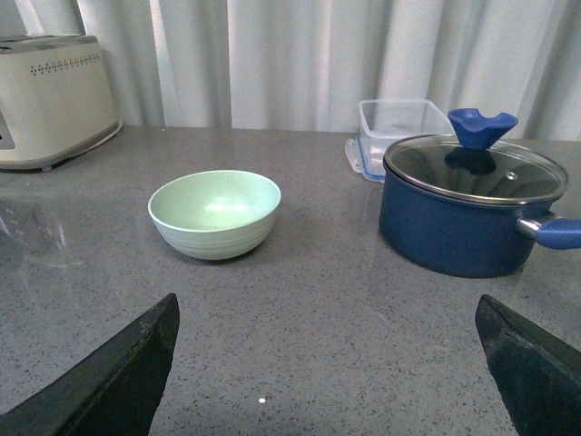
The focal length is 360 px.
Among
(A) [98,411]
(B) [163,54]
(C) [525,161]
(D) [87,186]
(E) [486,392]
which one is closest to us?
(A) [98,411]

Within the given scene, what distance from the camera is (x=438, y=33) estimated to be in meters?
0.645

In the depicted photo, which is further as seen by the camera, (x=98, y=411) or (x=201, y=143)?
(x=201, y=143)

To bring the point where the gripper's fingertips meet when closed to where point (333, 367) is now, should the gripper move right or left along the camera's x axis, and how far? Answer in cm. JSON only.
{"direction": "right", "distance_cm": 2.3}

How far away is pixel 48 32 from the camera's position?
2.295ft

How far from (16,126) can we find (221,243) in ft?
1.392

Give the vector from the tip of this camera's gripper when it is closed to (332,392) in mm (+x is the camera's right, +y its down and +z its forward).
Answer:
(21, 94, 145)

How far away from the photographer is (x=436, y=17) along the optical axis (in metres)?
0.618

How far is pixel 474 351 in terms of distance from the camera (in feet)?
0.907

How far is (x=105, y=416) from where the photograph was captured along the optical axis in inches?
2.65

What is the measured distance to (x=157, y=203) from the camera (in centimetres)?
37.3

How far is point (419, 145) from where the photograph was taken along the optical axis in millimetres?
405

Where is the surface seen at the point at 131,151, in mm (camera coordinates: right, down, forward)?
(-291, -130, 655)

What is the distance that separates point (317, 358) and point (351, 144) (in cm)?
46.7

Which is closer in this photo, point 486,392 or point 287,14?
point 486,392

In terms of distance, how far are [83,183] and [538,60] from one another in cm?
80.5

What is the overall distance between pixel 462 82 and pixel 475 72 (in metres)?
0.029

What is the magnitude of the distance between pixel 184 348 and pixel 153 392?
206mm

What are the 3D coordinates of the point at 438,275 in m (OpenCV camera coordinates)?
(0.144, 0.052, 0.354)

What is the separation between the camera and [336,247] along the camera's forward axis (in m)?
0.396

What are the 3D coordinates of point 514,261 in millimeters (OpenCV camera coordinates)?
(212, 37, 340)

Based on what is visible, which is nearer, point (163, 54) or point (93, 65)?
point (93, 65)

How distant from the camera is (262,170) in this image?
581 mm

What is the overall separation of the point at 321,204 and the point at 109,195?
295 mm

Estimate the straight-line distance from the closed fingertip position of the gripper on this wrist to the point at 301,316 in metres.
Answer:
0.214

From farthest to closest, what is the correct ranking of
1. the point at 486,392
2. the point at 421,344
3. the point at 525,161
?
1. the point at 525,161
2. the point at 421,344
3. the point at 486,392

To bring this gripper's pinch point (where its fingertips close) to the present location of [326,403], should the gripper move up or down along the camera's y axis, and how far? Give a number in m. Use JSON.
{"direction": "down", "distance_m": 0.098}
